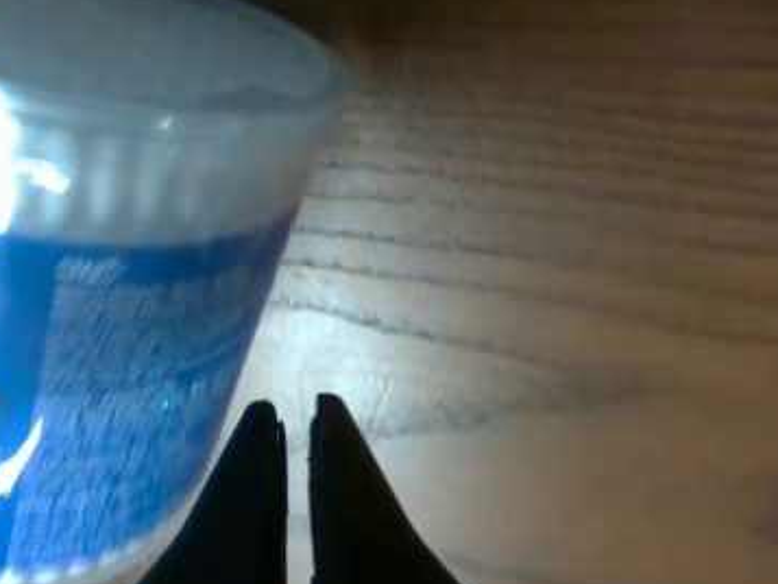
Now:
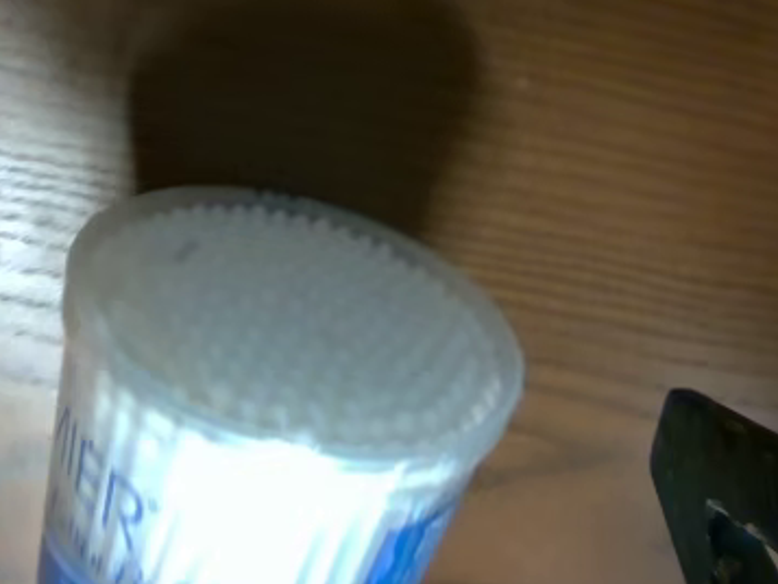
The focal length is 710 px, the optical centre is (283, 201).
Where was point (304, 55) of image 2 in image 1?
out of view
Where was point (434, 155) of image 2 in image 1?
out of view
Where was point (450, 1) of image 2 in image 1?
out of view
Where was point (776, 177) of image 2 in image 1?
out of view
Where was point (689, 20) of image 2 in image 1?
out of view
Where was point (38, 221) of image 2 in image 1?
out of view
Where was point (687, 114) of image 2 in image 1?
out of view
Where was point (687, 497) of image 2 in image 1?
on the gripper
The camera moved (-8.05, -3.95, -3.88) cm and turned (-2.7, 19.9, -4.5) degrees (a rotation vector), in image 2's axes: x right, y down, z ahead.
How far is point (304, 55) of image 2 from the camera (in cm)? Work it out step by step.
In image 1: out of view, so can't triangulate
Estimated depth ≈ 15.1 cm
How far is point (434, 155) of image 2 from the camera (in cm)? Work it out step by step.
In image 1: out of view, so can't triangulate
Estimated depth ≈ 16.5 cm
